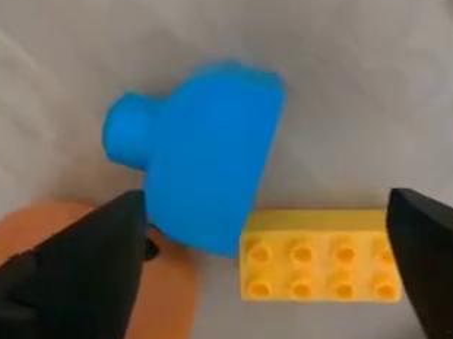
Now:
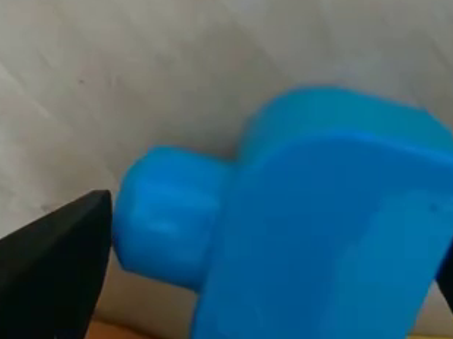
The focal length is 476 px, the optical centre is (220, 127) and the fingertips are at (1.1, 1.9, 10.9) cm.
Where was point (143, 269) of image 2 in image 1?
[118, 160]
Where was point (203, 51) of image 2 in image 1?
[149, 42]
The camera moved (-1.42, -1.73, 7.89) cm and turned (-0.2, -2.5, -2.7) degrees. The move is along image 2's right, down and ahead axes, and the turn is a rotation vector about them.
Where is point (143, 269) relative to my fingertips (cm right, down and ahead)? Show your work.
Same point in image 1: (118, 160)
Lens distortion: small
Corrected for the turn = (118, 160) rotated by (0.2, 2.5, 2.7) degrees = (138, 154)
Shift in y = 154 - 269 = -115 px
Pixels from centre = 154 - 127 = 27 px
Depth = (focal length * move down - pixels from centre * move ahead) / shift = (476 * (-1.73) - 27 * 7.89) / (-115) = (-823.48 - 213.03) / (-115) = -1036.51 / (-115) = 9.0 cm
Right of the camera = (x - centre x) * depth / focal length = (143 - 220) * 9.0 / 476 = -1.5 cm
Down from the camera = (y - centre y) * depth / focal length = (269 - 127) * 9.0 / 476 = 2.7 cm
Offset = (right, down, depth) - fingertips = (-1.5, 2.7, 9.0) - (1.1, 1.9, 10.9) = (-2.6, 0.8, -1.9) cm
Between the fingers? maybe
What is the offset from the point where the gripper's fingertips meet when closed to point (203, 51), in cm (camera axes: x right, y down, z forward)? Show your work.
Same point in image 1: (149, 42)
Lens distortion: small
Corrected for the turn = (149, 42) rotated by (0.2, 2.5, 2.7) degrees = (174, 38)
Shift in x = 174 - 203 = -29 px
Pixels from centre = 174 - 220 = -46 px
Depth = (focal length * move right - pixels from centre * move ahead) / shift = (476 * (-1.42) - (-46) * 7.89) / (-29) = (-675.92 - (-362.94)) / (-29) = -312.98 / (-29) = 10.8 cm
Right of the camera = (x - centre x) * depth / focal length = (203 - 220) * 10.8 / 476 = -0.4 cm
Down from the camera = (y - centre y) * depth / focal length = (51 - 127) * 10.8 / 476 = -1.7 cm
Offset = (right, down, depth) - fingertips = (-0.4, -1.7, 10.8) - (1.1, 1.9, 10.9) = (-1.5, -3.6, -0.1) cm
Between the fingers? no
